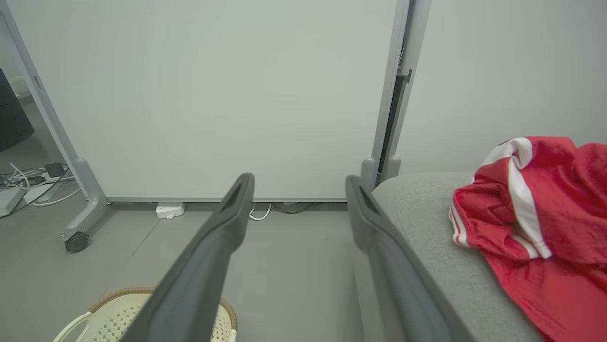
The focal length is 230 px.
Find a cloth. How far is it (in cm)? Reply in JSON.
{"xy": [528, 214], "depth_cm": 23.6}
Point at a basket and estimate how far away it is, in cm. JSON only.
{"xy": [108, 318], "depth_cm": 43.5}
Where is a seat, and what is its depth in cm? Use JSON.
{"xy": [414, 196], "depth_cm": 39.4}
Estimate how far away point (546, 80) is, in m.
0.581
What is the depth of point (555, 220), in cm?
21.9
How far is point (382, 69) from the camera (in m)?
0.585
